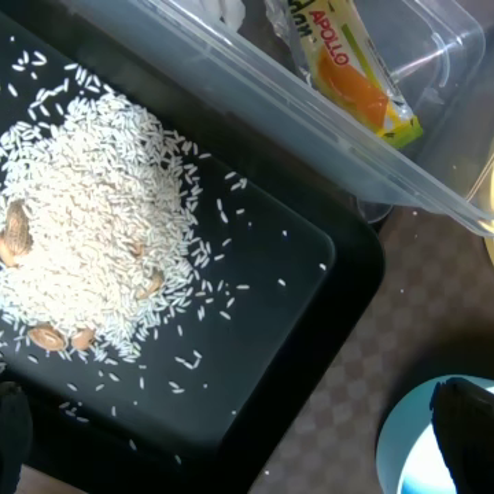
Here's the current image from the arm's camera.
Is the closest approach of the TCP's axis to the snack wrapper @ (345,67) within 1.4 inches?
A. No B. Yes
A

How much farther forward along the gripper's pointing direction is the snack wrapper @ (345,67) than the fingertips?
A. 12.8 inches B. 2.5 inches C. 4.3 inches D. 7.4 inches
D

